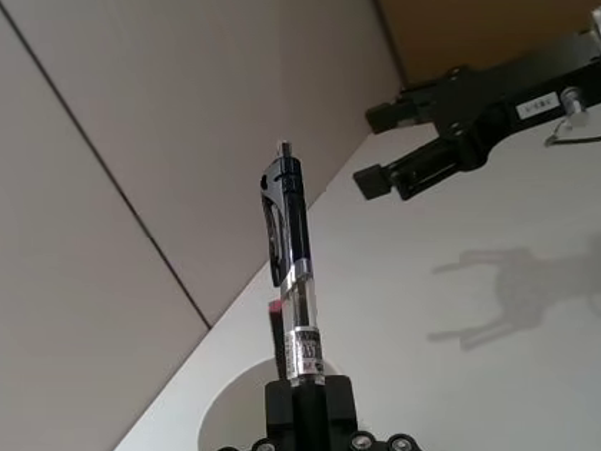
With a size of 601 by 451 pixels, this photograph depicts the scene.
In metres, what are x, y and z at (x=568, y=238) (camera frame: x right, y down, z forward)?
(0.234, 0.011, 0.498)

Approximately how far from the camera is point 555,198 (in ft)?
1.823

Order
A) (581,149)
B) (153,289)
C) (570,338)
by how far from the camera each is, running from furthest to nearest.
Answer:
(581,149)
(153,289)
(570,338)

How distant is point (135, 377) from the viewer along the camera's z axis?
0.509 meters

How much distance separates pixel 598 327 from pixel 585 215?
14.8 cm

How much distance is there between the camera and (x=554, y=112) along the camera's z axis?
0.307 m

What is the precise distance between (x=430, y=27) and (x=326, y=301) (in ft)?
1.591

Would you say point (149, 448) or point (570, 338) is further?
point (149, 448)

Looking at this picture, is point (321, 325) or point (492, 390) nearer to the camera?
point (492, 390)

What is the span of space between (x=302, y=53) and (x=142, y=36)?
0.798ft

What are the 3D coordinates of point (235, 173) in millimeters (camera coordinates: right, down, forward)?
(-72, -57, 620)

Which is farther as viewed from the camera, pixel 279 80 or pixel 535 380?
pixel 279 80

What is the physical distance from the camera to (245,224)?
24.83 inches

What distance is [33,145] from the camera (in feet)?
1.458

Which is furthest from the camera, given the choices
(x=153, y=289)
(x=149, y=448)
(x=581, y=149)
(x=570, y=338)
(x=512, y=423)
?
(x=581, y=149)

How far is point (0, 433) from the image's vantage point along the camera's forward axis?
1.365 feet

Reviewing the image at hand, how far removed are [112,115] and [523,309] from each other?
15.13 inches

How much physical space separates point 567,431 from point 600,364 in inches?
2.33

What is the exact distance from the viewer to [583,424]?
13.60 inches

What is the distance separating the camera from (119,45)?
50.9 cm

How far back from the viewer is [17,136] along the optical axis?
0.434 metres

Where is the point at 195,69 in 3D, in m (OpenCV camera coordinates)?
(-0.110, -0.162, 0.578)

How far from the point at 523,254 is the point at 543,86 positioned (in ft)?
0.764
